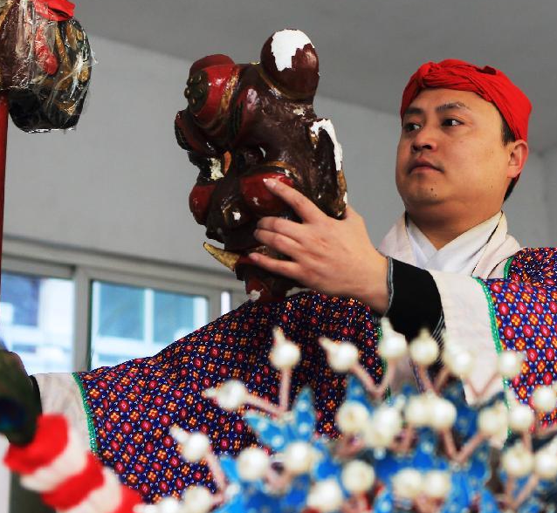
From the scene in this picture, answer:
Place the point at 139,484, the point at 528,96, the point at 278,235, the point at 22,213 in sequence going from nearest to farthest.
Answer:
the point at 278,235 < the point at 139,484 < the point at 22,213 < the point at 528,96

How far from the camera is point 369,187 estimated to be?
4.10 metres

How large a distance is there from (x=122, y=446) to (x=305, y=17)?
255 centimetres

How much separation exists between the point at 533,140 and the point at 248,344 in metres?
3.38

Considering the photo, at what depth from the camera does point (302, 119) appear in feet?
3.47

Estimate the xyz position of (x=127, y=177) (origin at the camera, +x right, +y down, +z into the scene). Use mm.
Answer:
(-494, -259, 3546)

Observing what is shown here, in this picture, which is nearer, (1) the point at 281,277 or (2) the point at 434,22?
(1) the point at 281,277

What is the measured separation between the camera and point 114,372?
1272mm

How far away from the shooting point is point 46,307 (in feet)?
10.8

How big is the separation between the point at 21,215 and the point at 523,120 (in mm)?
2059

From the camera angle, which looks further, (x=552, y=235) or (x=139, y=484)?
(x=552, y=235)

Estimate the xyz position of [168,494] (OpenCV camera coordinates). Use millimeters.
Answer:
(-123, 265, 1209)

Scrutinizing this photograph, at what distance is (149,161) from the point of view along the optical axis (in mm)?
3614

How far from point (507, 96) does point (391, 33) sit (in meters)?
2.19

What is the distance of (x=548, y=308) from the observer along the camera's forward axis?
111 cm

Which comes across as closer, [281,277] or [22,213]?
[281,277]

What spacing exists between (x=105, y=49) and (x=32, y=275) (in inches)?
33.0

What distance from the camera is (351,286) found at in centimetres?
102

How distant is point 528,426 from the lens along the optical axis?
686 mm

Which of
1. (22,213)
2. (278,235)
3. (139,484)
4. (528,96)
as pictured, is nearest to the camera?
(278,235)

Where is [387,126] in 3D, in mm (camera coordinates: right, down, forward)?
(421, -506, 4218)

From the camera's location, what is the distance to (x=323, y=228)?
1.02 metres

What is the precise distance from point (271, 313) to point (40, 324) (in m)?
2.02
